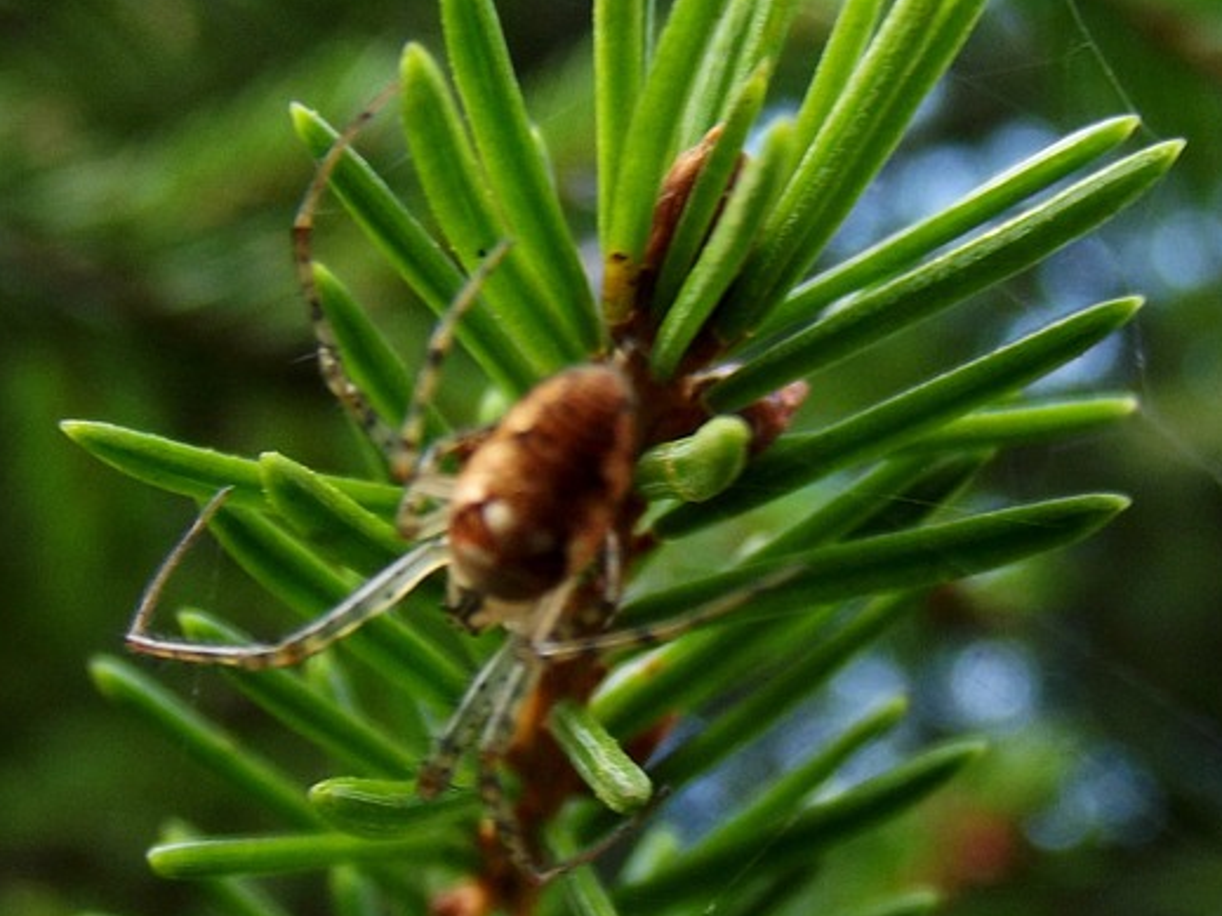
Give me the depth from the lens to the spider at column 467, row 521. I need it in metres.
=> 0.060 m
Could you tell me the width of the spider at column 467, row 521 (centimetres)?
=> 1.3 cm
